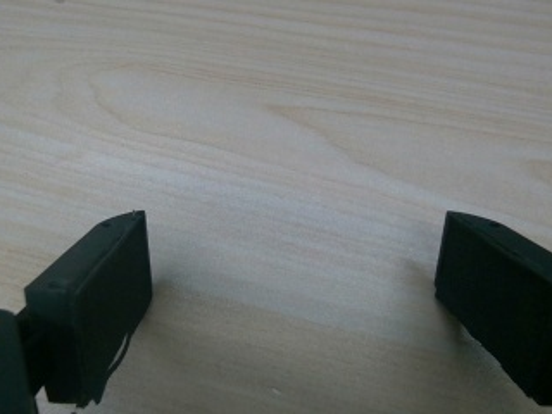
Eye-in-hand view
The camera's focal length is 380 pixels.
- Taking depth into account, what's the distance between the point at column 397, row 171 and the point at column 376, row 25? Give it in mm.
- 73 mm
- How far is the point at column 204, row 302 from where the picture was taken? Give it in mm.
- 101 mm
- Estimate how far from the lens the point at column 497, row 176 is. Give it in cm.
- 12.3 cm
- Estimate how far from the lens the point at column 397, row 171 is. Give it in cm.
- 12.3 cm
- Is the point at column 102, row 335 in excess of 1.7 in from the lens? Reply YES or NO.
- YES
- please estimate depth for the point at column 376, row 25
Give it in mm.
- 158 mm
